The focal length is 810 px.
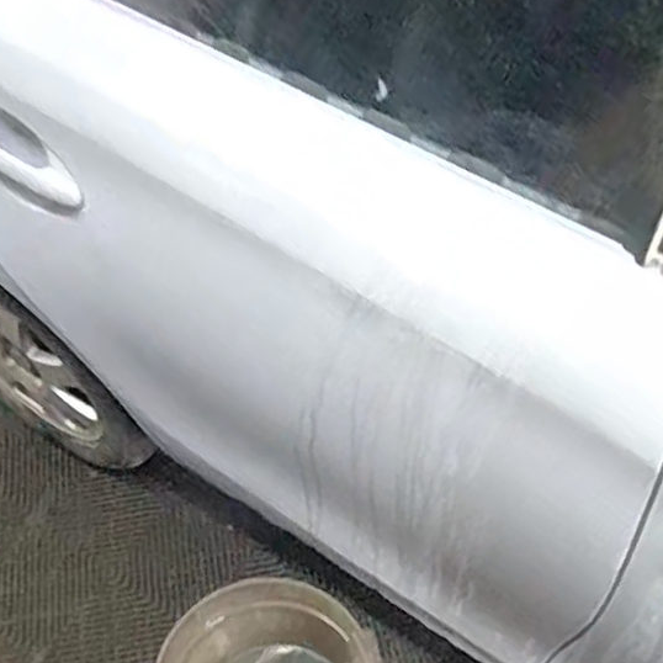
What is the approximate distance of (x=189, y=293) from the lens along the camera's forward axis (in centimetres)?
119.4

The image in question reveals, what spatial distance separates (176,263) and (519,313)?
629 mm

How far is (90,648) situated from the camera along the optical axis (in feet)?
4.64

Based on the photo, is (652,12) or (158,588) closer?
(652,12)

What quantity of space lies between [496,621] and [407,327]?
1.626 feet

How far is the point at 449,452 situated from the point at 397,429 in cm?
5.6

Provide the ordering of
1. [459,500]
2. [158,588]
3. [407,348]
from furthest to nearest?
[158,588], [459,500], [407,348]

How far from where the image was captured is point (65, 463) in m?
1.59

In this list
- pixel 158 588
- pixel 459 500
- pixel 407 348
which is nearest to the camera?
pixel 407 348

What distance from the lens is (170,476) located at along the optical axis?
1488mm

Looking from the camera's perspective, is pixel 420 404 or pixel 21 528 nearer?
pixel 420 404

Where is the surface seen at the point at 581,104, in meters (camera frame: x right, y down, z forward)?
(0.192, -0.172, 0.652)

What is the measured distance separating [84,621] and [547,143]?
1204mm

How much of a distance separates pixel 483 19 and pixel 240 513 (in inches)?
40.30

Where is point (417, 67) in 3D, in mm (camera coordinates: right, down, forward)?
(70, -214, 698)

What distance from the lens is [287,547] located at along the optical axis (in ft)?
4.73

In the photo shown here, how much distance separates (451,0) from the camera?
0.67m

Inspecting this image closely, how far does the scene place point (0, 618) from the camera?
1452 millimetres

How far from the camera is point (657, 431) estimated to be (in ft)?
2.07

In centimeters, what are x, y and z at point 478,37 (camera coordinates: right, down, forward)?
(11.6, -22.8, 67.1)

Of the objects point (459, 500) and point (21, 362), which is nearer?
point (459, 500)

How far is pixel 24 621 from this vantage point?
56.93 inches

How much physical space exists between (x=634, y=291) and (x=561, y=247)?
6.4 cm
